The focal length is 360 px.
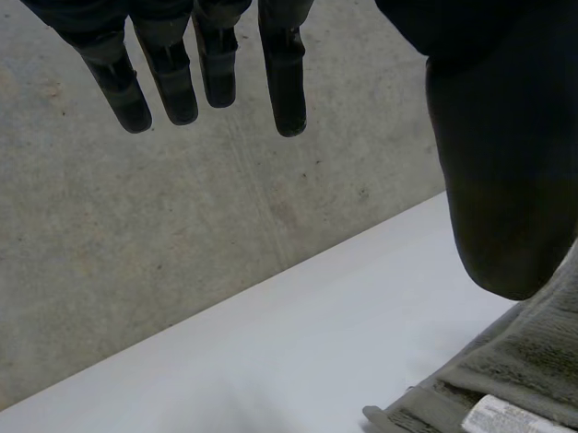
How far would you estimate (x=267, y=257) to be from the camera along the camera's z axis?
675mm

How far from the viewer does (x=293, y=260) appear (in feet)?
2.281

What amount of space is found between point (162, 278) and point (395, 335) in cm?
40.7

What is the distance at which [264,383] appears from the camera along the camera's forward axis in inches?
13.53

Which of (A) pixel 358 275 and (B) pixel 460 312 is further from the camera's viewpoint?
(A) pixel 358 275

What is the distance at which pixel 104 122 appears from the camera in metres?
0.567

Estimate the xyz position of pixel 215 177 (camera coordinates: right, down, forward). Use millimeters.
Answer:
(-129, -69, 636)

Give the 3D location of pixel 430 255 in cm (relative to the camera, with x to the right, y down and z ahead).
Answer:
(19.7, 5.4, 50.0)

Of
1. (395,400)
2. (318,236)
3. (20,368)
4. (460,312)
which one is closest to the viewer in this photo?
(395,400)

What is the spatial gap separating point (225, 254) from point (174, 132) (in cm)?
22.7

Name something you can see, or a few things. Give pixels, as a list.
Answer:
- white label (518, 423)

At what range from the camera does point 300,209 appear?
2.298ft

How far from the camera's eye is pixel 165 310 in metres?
0.604

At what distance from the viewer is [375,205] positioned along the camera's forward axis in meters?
0.769

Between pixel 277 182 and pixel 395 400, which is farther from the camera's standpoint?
pixel 277 182

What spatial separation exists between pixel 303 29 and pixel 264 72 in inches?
4.90

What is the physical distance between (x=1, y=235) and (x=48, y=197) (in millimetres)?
80

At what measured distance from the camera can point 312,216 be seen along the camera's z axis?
2.334 ft
